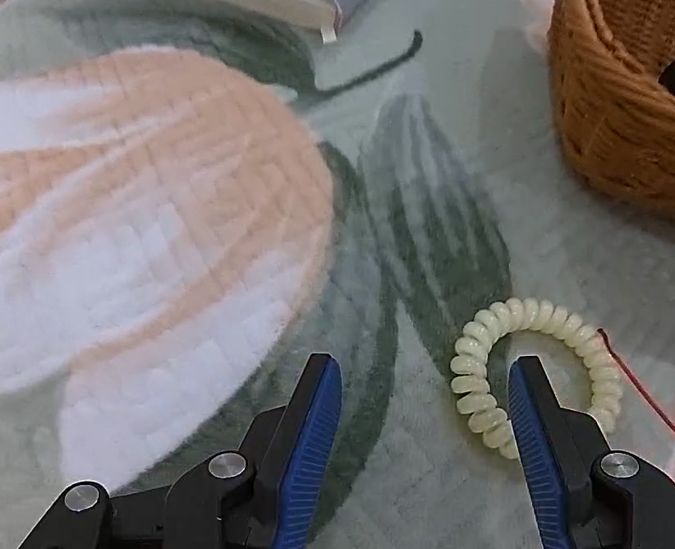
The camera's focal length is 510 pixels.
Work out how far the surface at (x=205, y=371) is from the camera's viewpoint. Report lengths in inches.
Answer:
Around 5.0 in.
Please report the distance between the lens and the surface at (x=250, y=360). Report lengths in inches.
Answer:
Around 5.1 in.
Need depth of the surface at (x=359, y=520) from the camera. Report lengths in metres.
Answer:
Around 0.113 m.
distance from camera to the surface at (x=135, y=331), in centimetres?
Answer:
Around 12.8 cm.
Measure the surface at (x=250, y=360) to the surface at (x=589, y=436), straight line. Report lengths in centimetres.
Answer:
Around 8.4 cm.
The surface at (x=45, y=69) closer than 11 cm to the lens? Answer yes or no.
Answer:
No.
